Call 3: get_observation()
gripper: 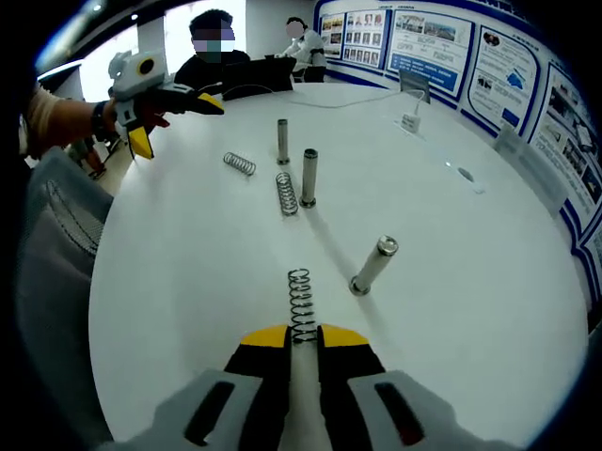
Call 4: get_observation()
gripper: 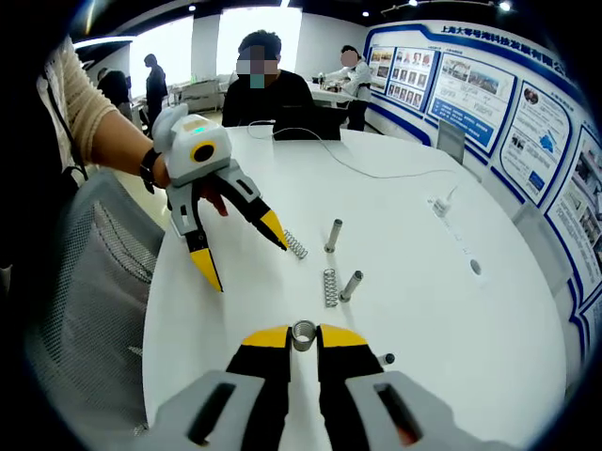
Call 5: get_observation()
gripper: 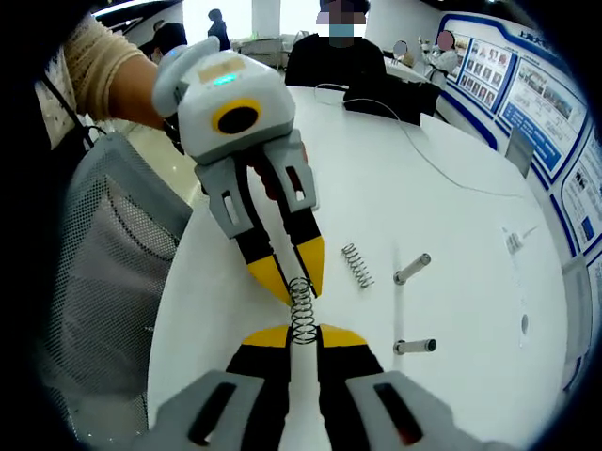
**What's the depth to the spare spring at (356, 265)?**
21 cm

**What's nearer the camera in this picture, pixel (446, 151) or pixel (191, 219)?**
Pixel (191, 219)

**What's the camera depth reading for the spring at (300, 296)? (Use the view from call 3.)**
14 cm

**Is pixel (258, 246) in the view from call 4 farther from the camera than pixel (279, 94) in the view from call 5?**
Yes

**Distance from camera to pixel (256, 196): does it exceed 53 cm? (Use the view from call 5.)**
No

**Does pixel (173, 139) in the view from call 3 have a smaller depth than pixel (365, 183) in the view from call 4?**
Yes

